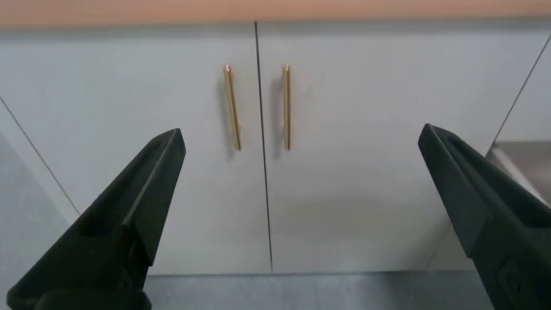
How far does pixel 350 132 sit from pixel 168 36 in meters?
0.313

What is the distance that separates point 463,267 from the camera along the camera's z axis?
2.921ft

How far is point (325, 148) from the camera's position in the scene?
0.550 meters

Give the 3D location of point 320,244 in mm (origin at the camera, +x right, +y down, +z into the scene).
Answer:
(111, 219, 770)

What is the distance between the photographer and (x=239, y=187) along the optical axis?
0.610 meters

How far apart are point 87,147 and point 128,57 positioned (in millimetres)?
193

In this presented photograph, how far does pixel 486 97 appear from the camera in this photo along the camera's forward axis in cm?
48.8

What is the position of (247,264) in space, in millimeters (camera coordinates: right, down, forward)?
(-72, 284, 820)

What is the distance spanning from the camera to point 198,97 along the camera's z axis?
467 millimetres

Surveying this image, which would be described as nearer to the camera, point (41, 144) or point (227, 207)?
point (41, 144)

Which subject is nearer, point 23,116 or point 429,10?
point 429,10

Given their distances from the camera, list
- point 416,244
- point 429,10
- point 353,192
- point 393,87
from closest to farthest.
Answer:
1. point 429,10
2. point 393,87
3. point 353,192
4. point 416,244

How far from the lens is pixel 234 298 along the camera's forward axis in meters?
0.919

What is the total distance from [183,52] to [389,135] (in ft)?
1.161

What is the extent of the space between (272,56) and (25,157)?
450 mm

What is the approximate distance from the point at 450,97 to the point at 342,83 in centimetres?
18.0

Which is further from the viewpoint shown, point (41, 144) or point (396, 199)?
point (396, 199)

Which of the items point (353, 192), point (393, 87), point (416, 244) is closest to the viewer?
point (393, 87)

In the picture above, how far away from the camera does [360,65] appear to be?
44.1 centimetres

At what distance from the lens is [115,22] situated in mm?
381

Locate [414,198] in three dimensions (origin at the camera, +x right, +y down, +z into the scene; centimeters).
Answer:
(29.4, 9.0, 65.7)

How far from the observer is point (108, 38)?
399mm

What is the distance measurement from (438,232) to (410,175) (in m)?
0.244
